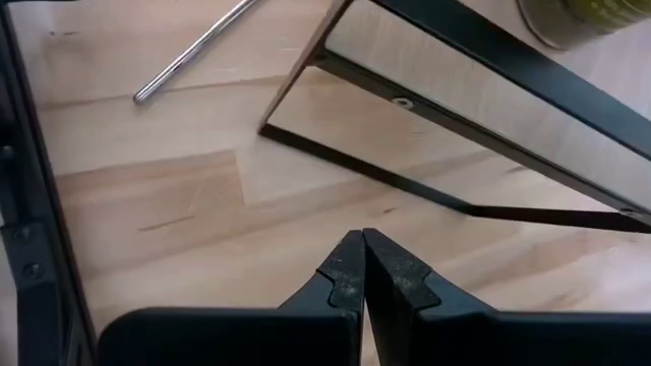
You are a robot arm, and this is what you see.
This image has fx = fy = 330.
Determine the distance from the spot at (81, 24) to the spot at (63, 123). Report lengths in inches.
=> It comes to 2.5 in.
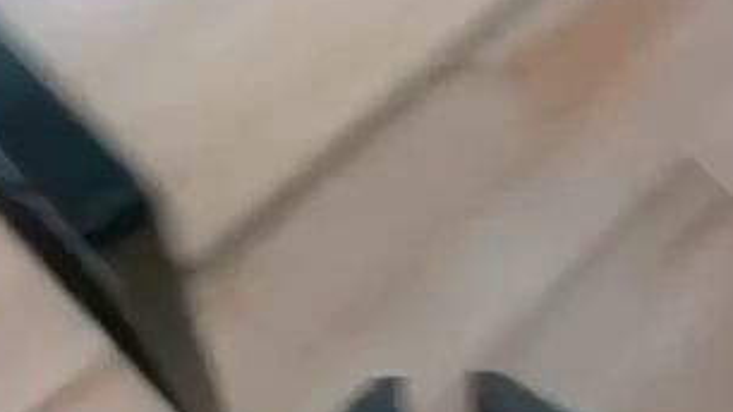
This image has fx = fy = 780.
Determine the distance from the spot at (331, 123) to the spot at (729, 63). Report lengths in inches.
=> It comes to 6.8 in.
